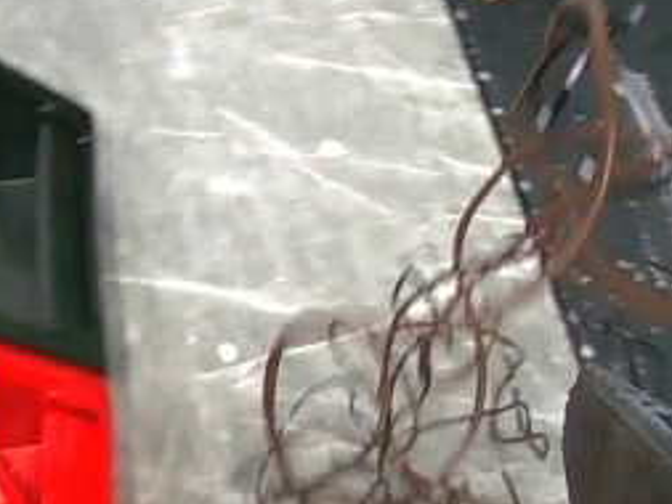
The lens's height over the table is 373 mm.
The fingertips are 234 mm off the table.
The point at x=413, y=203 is 0 mm above the table.
